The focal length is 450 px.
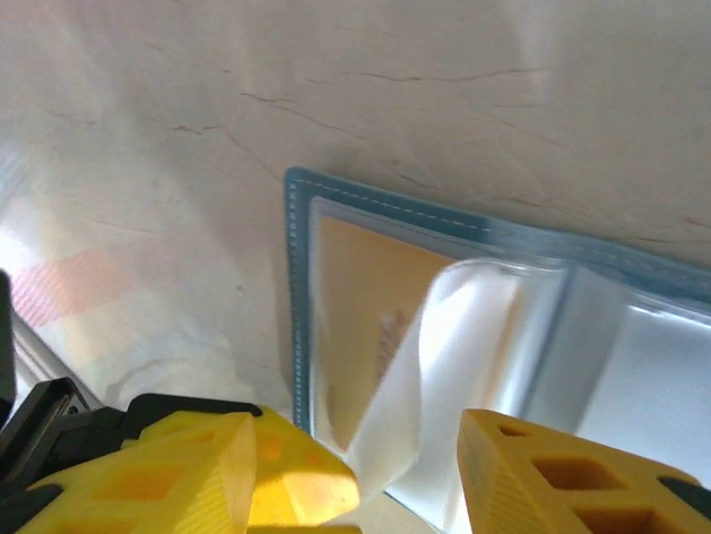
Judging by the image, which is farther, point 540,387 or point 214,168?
point 214,168

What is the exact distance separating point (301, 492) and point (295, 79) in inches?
4.52

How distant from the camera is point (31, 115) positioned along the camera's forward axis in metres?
0.239

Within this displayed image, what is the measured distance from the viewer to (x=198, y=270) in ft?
0.602

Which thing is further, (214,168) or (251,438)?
(214,168)

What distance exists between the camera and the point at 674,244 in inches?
3.20

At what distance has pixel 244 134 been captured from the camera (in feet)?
0.461

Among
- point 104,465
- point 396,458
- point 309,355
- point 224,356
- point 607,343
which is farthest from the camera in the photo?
point 224,356

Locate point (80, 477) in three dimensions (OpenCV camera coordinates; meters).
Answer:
(-0.041, 0.032, 0.065)

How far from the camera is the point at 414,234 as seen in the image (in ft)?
0.357

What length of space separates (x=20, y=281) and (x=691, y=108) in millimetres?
441

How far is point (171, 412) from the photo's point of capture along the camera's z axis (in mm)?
130

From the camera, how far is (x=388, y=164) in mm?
112

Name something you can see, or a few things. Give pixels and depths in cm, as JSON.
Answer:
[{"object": "curled leaf", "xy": [456, 324], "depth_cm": 10.5}, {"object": "card holder", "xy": [295, 256], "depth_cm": 14.1}]

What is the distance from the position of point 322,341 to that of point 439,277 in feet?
0.195

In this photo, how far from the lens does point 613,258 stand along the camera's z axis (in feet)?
0.282

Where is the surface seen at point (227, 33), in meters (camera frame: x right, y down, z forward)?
(-0.038, -0.070, 0.131)

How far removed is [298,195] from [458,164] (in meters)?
0.050
